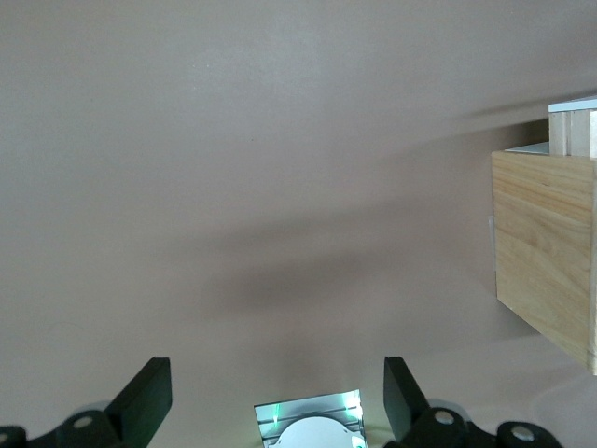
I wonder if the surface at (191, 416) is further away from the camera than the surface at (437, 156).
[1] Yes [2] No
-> 1
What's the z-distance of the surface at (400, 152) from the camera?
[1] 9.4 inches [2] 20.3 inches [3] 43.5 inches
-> 2
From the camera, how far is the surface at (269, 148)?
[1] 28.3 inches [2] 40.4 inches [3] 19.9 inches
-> 3
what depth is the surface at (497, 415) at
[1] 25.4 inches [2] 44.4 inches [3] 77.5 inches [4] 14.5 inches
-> 1
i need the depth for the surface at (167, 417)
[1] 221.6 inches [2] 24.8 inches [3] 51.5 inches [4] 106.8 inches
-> 2
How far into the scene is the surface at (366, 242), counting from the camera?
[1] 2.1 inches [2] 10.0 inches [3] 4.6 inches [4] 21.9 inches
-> 4
